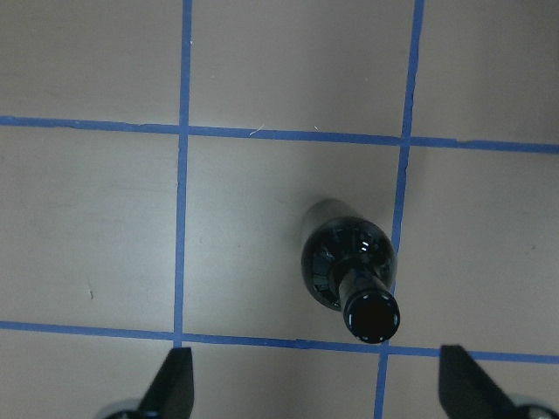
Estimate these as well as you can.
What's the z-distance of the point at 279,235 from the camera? 45.4 cm
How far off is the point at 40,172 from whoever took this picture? 45.4 cm
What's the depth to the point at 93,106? 44.2 cm
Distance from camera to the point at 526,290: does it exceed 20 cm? yep
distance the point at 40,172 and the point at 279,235 27.8 cm
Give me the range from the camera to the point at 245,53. 42.9 cm
